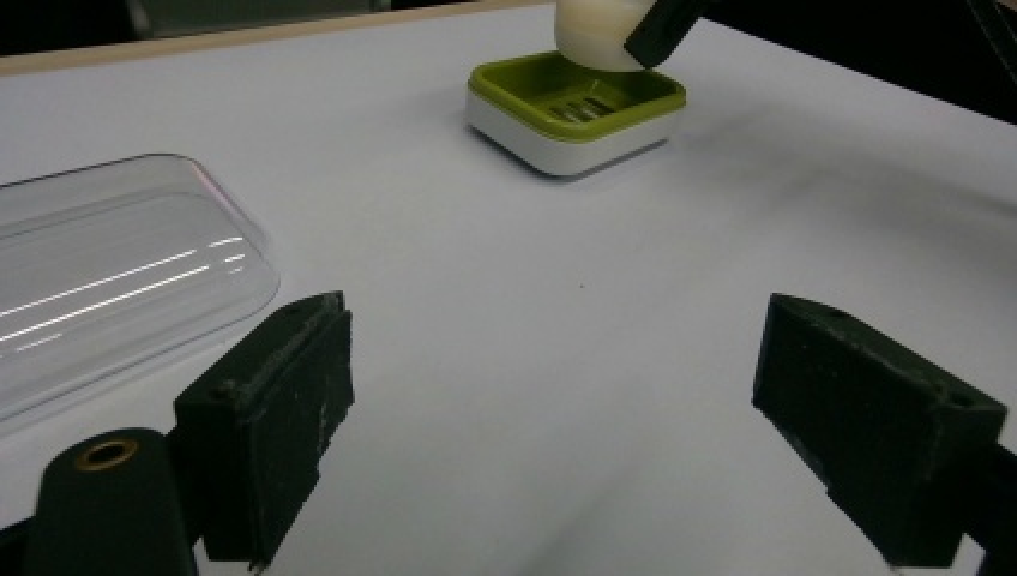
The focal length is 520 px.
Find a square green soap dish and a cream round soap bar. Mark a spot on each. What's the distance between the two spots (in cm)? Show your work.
Square green soap dish: pixel (548, 121), depth ~ 28.4 cm
Cream round soap bar: pixel (603, 54), depth ~ 28.1 cm
Difference in the image plane ~ 4.7 cm
Depth difference = 28.4 - 28.1 = 0.3 cm
Straight-line distance = sqrt(difference in the image plane**2 + depth difference**2) = sqrt(4.7**2 + 0.3**2) = 4.7 cm
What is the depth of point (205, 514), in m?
0.064
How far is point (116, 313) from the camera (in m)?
0.195
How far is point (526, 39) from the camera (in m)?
0.479
